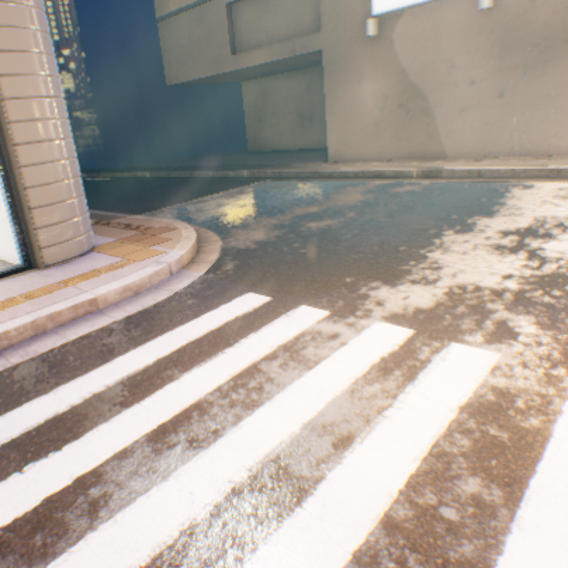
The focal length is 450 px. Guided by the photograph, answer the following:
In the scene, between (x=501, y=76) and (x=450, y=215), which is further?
(x=501, y=76)

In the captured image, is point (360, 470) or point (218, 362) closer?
point (360, 470)

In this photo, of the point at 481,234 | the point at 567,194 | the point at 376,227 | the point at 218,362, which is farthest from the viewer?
the point at 567,194

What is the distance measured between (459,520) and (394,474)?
1.18 feet

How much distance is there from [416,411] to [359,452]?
21.2 inches

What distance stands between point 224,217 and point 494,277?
544cm

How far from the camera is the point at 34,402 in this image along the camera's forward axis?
3.29 m

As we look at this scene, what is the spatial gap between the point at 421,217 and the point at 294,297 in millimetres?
3670

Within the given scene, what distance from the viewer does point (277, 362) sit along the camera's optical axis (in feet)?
12.0

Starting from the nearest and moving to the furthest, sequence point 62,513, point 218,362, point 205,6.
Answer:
point 62,513
point 218,362
point 205,6

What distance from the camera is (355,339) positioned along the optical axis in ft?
12.9

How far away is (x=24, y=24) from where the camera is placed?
5094mm

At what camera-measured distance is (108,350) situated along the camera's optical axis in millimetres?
4000

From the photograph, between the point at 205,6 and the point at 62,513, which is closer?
the point at 62,513

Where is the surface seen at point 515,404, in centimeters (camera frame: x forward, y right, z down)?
(306, 140, 73)

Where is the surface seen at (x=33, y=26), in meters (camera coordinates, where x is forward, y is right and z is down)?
(5.21, -3.22, -3.32)

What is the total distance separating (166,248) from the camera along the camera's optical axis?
6.38 metres

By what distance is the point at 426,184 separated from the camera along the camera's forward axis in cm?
1026

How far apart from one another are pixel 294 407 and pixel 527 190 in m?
7.54

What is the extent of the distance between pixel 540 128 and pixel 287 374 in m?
10.1

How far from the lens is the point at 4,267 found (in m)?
6.15

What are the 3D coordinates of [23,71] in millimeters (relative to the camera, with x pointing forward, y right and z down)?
(5154, -3305, -2703)

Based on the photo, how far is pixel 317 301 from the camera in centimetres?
473
